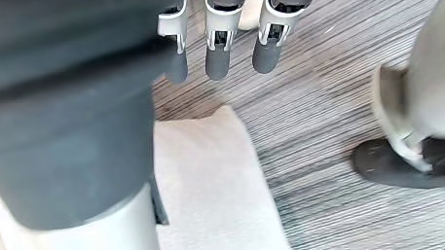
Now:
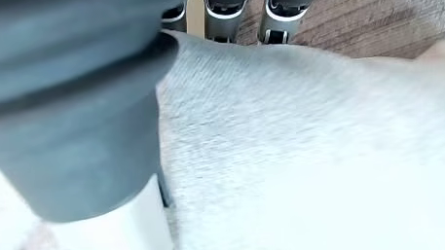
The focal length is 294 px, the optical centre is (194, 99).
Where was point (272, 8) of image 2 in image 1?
on the gripper
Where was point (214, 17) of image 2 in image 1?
on the gripper
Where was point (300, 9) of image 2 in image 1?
on the gripper
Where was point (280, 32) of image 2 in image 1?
on the gripper
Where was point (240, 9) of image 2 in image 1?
on the gripper
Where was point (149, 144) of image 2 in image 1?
on the gripper
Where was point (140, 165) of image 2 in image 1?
on the gripper
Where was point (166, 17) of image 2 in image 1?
on the gripper
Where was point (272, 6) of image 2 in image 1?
on the gripper
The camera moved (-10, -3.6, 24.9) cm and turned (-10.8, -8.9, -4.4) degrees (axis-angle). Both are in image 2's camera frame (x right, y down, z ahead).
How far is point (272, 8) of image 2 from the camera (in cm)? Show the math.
Match in image 1: it moves with the camera, so can't triangulate
Depth by eye ≈ 12.7 cm
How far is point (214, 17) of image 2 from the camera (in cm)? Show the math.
Match in image 1: it moves with the camera, so can't triangulate
Depth by eye ≈ 13.6 cm
